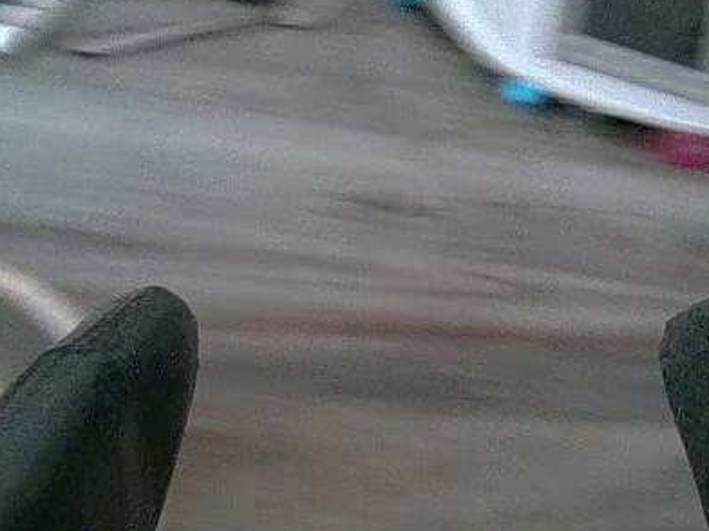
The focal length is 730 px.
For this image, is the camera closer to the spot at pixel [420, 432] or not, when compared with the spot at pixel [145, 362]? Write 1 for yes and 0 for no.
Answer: 0
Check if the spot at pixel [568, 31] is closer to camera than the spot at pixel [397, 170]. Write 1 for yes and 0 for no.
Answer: 0
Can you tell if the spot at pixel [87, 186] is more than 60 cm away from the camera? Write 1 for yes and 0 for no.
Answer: 0
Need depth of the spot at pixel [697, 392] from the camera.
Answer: About 9.1 cm
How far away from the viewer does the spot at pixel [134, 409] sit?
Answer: About 7.8 cm
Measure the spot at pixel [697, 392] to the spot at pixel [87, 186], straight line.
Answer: About 20.9 cm
